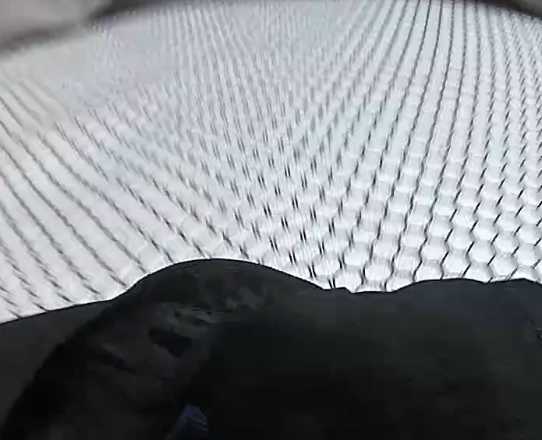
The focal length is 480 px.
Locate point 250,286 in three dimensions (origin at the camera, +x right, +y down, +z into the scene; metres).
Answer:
(-0.006, 0.018, 0.131)

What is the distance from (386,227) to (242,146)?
6.8 centimetres

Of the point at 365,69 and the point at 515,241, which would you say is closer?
the point at 515,241

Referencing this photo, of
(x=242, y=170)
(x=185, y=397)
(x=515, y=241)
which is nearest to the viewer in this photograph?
(x=185, y=397)

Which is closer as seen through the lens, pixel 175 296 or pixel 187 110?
pixel 175 296

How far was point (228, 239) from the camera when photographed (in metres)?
0.156

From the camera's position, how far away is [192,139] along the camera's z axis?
0.631 ft

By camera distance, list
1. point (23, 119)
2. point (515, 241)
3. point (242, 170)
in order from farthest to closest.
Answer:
point (23, 119) → point (242, 170) → point (515, 241)

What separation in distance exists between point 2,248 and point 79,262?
0.040 meters

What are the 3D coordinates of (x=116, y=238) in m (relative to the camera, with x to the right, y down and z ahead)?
(-0.054, 0.005, 0.162)

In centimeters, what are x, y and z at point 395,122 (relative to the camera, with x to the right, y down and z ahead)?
(4.9, -4.0, 18.9)

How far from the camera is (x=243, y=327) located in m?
0.122

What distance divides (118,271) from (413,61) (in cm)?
16.7

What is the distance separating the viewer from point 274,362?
0.114 meters

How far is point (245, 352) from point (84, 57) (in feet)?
0.723

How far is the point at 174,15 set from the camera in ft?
0.938

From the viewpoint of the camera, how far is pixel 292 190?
16.8cm

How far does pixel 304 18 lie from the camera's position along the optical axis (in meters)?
0.264

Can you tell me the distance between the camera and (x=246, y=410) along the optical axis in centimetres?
10.6

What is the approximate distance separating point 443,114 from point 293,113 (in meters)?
0.063

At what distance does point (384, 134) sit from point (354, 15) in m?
0.117

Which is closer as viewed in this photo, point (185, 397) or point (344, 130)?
point (185, 397)

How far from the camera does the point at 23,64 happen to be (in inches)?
10.62
